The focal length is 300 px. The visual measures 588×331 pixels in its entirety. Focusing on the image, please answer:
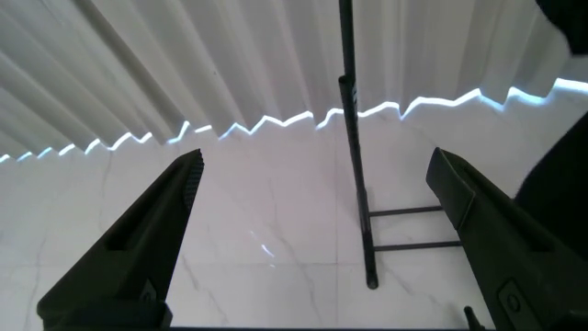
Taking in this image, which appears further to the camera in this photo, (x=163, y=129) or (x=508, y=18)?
(x=163, y=129)

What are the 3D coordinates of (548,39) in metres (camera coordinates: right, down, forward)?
(0.953, -0.474, 1.100)

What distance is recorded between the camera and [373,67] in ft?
4.20

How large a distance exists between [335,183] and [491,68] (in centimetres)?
80.4

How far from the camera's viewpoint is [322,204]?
4.071 ft

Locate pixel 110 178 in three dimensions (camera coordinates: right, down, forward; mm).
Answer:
(-980, 64, 1593)

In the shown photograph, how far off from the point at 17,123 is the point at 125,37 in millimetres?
1035

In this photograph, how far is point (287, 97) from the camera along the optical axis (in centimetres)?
142.9

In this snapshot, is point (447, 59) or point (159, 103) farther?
point (159, 103)

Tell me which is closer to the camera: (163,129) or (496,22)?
(496,22)

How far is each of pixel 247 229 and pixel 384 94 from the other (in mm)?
877

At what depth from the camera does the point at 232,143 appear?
5.062 ft

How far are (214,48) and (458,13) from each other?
93.3cm

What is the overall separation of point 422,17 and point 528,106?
0.63m

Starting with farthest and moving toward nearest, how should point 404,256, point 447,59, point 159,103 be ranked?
point 159,103 > point 447,59 > point 404,256

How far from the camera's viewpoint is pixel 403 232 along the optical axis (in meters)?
1.10

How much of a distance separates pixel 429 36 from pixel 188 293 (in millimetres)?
1371

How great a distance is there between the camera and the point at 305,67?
50.10 inches

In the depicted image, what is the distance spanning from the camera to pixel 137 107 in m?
1.49

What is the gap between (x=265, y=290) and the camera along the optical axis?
3.602ft

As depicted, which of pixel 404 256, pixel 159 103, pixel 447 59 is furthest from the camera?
pixel 159 103

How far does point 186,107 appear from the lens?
59.28 inches

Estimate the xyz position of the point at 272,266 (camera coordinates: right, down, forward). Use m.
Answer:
(-0.077, 0.381, 1.143)
